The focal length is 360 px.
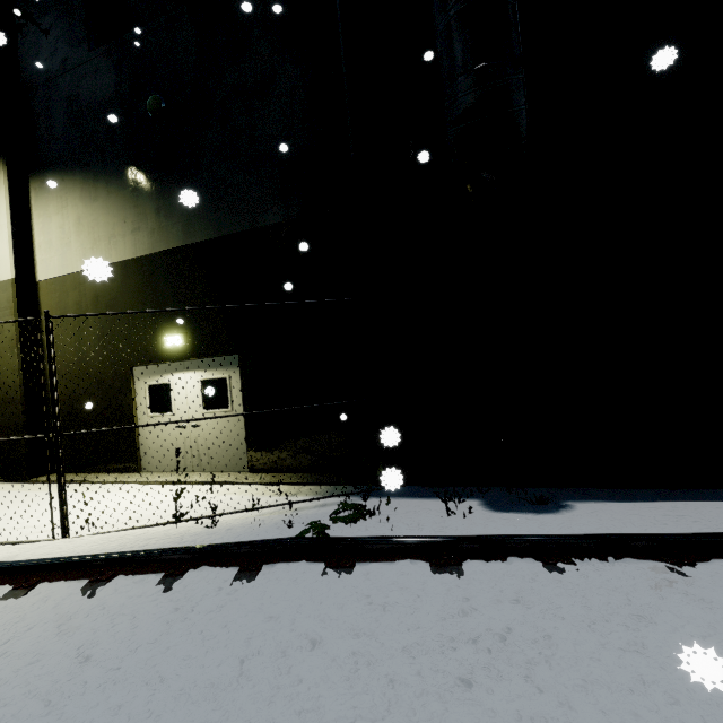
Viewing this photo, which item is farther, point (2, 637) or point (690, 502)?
point (690, 502)

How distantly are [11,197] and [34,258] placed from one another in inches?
59.3

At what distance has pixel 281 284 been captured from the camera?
7.20 meters

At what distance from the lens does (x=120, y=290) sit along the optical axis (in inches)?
336

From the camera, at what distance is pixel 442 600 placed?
8.63 ft

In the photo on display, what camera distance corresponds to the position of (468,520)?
12.9 feet

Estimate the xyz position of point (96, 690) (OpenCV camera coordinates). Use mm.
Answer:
(-1559, 1938, 2127)

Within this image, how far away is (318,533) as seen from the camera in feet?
11.9

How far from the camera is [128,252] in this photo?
27.7 feet

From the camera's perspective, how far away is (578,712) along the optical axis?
5.73 feet

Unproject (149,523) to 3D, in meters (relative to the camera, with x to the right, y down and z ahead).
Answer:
(-3.16, 2.42, 5.39)

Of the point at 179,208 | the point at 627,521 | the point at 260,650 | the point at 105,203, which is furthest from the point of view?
the point at 105,203

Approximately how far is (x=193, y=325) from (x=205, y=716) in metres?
7.15

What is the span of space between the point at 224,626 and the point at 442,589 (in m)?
1.61

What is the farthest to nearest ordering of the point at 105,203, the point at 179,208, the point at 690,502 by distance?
the point at 105,203 > the point at 179,208 > the point at 690,502

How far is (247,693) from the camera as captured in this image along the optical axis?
6.59 feet

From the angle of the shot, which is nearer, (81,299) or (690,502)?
(690,502)

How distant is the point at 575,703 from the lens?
179 cm

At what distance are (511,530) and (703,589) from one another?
4.54 ft

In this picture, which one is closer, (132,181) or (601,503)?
(601,503)

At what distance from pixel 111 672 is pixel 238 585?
97 cm

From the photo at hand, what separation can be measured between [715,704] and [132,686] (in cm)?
308

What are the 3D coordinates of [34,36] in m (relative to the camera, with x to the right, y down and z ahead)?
(-8.46, -8.40, 9.35)
